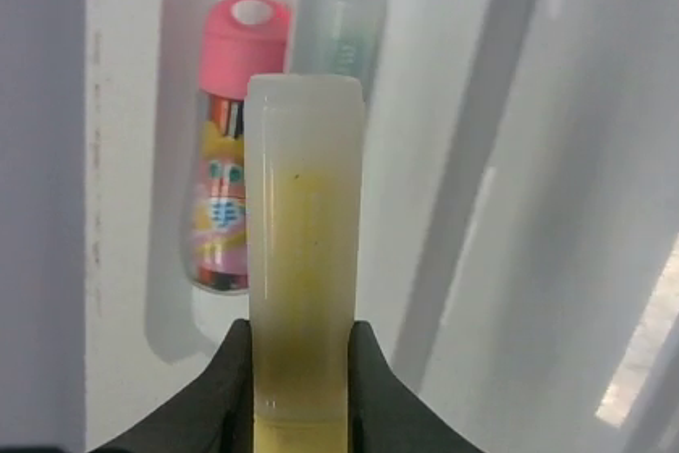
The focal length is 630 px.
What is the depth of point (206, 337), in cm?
39.3
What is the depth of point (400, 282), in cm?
28.3
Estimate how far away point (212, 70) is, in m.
0.268
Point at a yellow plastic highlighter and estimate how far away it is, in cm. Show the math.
Location: (304, 235)
Edge pixels: (250, 305), (353, 308)
Apparent size = sqrt((353 - 250)^2 + (308 - 305)^2) = 103 px
True size: about 2.3 cm
Distance = focal length * true size / apparent size = 630 * 2.3 / 103 = 14.1 cm
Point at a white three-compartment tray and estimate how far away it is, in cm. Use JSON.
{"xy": [466, 152], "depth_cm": 23.6}
